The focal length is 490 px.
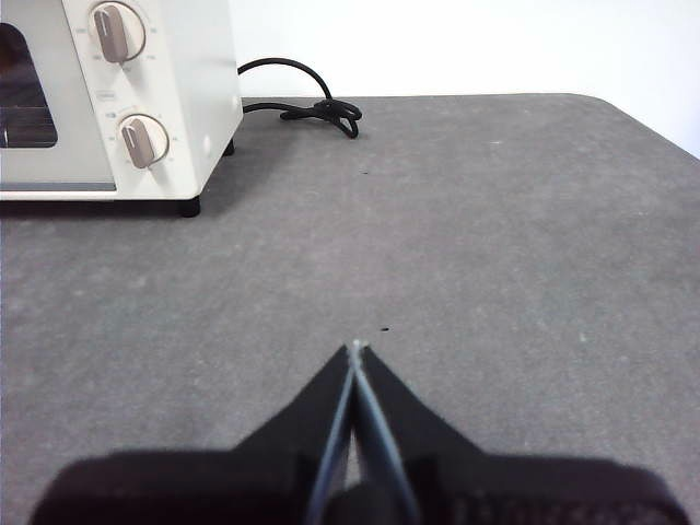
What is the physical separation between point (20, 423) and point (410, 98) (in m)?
0.646

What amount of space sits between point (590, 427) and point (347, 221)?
0.251 m

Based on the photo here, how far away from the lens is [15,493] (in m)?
0.220

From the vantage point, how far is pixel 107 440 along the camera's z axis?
0.244 metres

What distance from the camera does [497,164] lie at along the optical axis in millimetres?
540

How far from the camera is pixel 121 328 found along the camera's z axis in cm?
31.3

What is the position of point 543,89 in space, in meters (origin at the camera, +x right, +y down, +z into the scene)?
(0.281, -0.263, 0.757)

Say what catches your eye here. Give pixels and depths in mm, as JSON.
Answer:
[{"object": "oven", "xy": [120, 98], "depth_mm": 354}]

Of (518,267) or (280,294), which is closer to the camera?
(280,294)

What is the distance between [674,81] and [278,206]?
656mm

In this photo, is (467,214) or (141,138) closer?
(141,138)

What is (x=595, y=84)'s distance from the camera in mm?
750

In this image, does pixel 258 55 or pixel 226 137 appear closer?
pixel 226 137

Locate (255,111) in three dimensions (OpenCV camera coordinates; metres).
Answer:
(-0.145, -0.211, 0.694)

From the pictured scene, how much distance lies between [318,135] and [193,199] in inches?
9.35

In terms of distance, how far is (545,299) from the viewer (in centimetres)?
34.3

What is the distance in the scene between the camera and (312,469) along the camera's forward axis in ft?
0.227

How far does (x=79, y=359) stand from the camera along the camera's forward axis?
290 millimetres
